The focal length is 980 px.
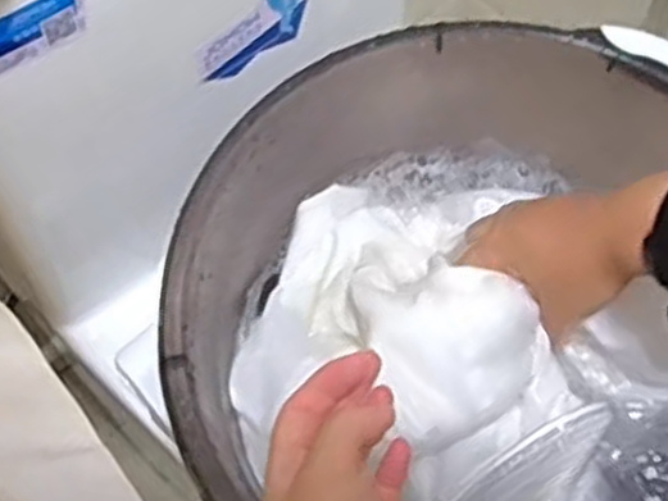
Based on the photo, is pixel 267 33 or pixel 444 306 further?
pixel 267 33

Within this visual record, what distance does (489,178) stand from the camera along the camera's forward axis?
26.46 inches

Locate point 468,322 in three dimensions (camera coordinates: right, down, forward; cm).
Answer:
(7.4, 3.9, 53.1)

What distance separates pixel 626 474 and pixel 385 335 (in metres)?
0.170

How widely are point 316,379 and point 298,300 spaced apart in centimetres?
17.4

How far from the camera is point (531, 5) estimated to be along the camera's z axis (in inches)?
45.31

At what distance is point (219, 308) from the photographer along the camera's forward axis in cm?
56.8

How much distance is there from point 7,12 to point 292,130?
0.193 metres

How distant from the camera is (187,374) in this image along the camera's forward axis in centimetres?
49.8

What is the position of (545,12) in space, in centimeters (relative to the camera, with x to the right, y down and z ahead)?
(25.4, -28.5, 114.1)

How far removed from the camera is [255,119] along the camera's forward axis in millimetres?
559

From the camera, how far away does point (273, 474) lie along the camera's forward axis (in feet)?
1.343

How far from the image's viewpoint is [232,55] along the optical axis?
595 mm

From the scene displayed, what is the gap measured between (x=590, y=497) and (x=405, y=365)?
0.454 feet

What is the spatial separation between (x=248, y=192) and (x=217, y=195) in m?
0.036

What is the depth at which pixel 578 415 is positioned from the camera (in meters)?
0.568

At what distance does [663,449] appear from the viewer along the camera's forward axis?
57.7cm

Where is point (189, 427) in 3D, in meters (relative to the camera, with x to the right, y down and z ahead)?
(-0.070, 0.086, 0.487)

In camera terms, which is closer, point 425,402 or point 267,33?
point 425,402

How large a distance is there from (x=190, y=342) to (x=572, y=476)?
9.25 inches
